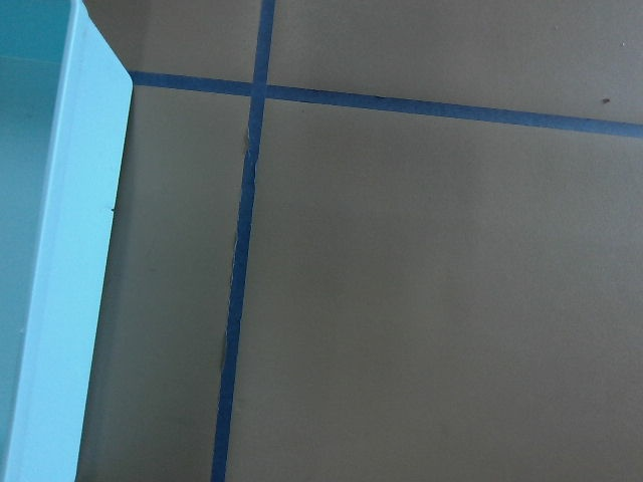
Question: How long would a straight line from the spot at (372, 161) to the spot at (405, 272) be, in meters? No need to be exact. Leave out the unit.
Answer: 0.09

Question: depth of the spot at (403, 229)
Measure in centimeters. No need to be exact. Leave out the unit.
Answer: 34

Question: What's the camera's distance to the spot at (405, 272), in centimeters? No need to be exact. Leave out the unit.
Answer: 34

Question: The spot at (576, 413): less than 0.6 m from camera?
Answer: Yes.

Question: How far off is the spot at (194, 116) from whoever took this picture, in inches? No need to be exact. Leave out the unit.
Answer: 13

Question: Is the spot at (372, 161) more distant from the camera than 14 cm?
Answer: Yes.

